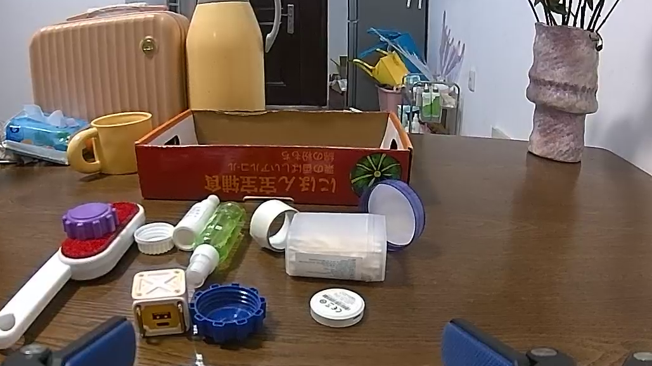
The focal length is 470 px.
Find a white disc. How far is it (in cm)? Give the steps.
Location: (337, 307)
Edges: (310, 308), (365, 308)
Size in pixels = 365 - 310 = 55 px
Physical size: about 4.1 cm
Depth = focal length * physical size / size in pixels = 470 * 4.1 / 55 = 35.0 cm
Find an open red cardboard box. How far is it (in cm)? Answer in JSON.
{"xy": [270, 175], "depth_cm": 54.4}
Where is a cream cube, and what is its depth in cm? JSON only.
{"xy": [159, 301], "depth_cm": 31.5}
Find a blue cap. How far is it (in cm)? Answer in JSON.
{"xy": [227, 311], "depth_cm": 34.2}
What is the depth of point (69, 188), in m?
0.621
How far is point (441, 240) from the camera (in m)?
0.469
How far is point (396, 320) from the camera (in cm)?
34.6
